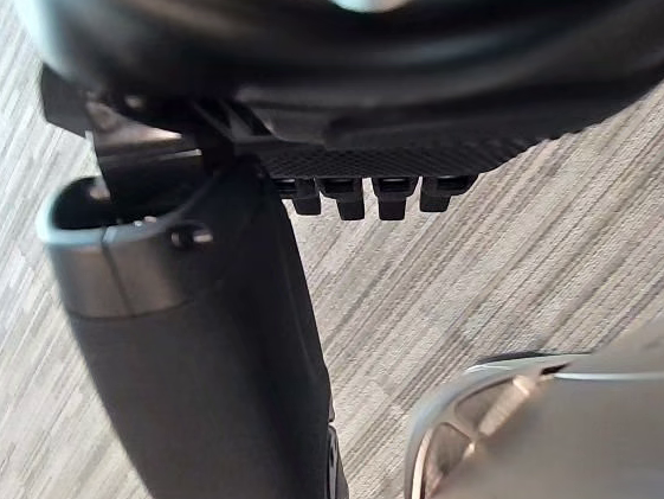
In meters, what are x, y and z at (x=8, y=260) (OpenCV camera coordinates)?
(-0.933, 0.032, 1.087)

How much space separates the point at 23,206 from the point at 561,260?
133.5 centimetres

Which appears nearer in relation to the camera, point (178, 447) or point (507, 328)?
point (178, 447)

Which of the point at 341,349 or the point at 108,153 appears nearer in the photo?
the point at 108,153

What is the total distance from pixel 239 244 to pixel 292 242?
0.071ft

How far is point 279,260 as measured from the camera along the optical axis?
64 millimetres

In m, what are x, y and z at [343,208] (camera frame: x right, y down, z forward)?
(0.005, -0.015, 0.134)

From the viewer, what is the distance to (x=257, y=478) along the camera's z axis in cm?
6.3

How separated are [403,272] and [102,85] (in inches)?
22.37

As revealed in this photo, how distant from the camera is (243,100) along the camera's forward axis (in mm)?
49

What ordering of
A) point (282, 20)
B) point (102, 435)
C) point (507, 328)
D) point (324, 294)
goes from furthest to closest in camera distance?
point (102, 435)
point (324, 294)
point (507, 328)
point (282, 20)

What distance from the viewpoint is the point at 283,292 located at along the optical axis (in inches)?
2.55

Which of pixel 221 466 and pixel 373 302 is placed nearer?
pixel 221 466

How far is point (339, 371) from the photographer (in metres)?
0.634

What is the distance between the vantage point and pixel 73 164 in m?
0.971

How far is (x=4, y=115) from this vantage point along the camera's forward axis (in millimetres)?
1135

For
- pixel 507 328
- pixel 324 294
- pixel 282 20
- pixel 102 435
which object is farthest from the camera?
pixel 102 435

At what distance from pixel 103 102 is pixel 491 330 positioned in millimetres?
575

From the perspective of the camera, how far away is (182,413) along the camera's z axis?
0.185 ft

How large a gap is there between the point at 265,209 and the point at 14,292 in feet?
4.432

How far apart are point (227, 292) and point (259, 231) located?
0.012 meters

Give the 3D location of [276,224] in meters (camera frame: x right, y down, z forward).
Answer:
(-0.010, -0.004, 0.065)

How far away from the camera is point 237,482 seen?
6.2 cm
